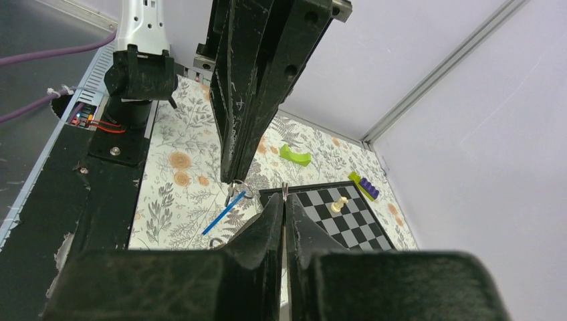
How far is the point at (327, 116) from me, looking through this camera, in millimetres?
976 millimetres

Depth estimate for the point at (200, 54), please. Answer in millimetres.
215 millimetres

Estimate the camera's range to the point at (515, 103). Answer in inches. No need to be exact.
27 inches

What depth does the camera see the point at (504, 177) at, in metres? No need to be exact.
0.68 metres

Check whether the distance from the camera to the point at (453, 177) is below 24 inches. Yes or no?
No

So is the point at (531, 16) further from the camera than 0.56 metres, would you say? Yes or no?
Yes

